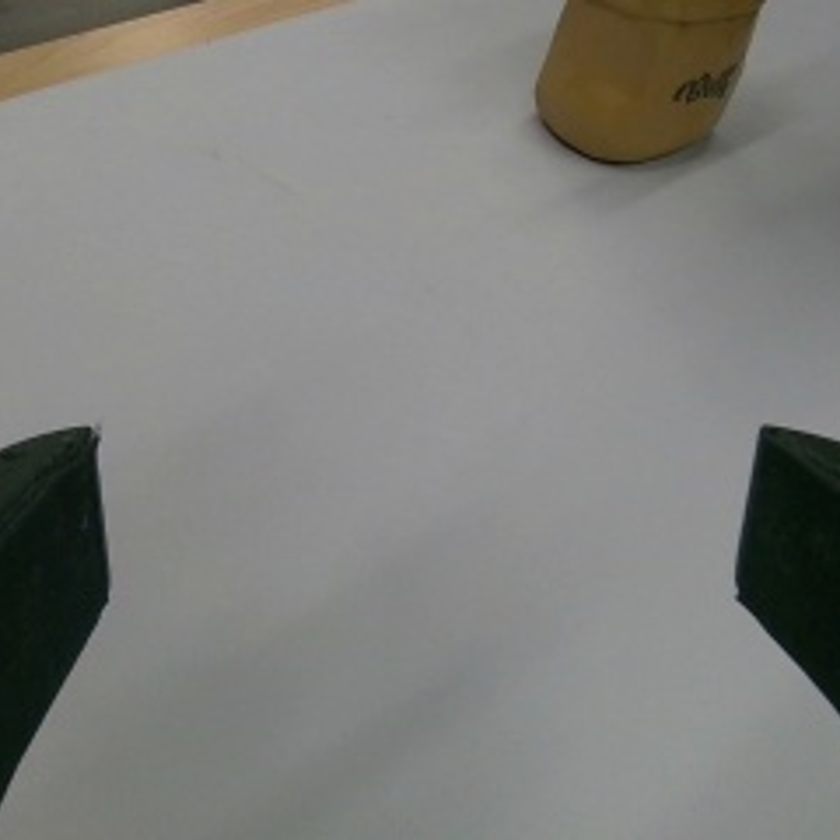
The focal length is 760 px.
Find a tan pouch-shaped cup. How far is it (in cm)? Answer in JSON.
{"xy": [638, 75], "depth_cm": 29.8}
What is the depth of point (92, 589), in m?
0.093
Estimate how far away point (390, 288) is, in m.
0.275
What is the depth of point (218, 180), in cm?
31.8
